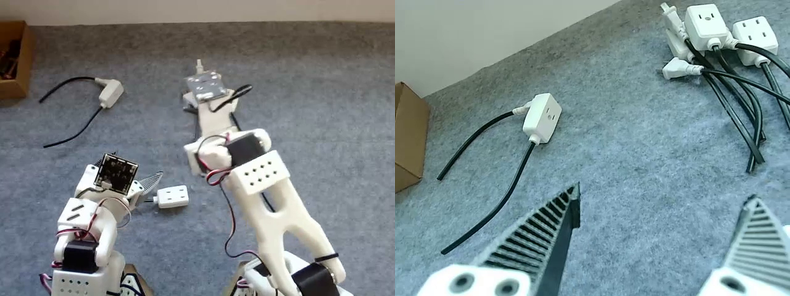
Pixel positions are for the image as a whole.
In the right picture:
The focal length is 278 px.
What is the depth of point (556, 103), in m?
0.346
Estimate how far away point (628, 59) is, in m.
0.384
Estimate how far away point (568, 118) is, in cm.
34.9
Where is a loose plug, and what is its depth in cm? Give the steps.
Position in the image: (675, 68)
Edges: (662, 69), (696, 64)
Size in pixels = sqrt((696 - 662)^2 + (69 - 64)^2) = 34 px
Physical size: about 4.0 cm
Distance = focal length * physical size / size in pixels = 278 * 4.0 / 34 = 32.7 cm
